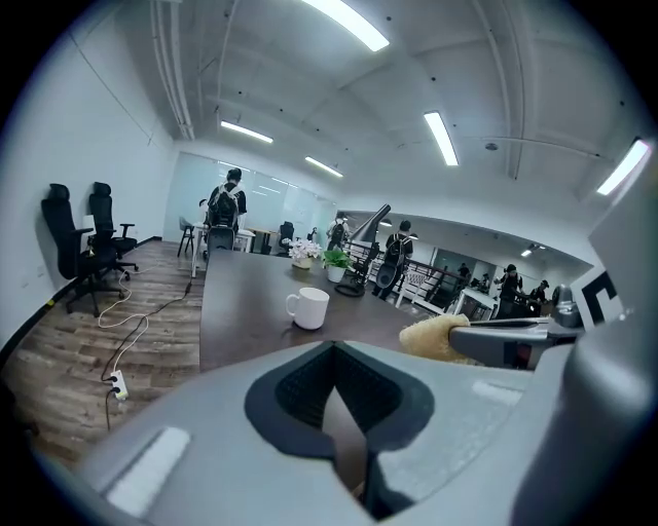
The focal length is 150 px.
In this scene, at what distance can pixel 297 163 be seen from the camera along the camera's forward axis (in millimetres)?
4057

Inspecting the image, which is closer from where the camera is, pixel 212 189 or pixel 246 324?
pixel 246 324

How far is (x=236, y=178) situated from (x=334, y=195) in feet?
12.95

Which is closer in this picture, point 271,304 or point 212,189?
point 271,304

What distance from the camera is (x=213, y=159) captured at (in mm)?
2908

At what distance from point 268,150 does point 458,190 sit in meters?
4.73

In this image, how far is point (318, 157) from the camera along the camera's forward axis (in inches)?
165.12

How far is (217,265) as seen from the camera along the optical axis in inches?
24.89

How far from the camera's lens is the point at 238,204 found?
1.59 metres

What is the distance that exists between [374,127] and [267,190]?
312.1cm

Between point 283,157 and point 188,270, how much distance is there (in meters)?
3.74

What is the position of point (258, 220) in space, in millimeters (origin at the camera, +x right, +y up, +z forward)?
(-2007, 1229, 3996)

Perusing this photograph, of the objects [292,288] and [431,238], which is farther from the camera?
[431,238]

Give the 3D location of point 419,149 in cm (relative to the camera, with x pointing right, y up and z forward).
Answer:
(200.8, 260.4, 274.4)

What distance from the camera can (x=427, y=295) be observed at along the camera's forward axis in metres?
3.58

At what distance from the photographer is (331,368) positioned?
3.92 inches

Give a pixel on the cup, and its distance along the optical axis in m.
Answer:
(307, 307), 0.383 m

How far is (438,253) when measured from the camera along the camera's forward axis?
12.711ft
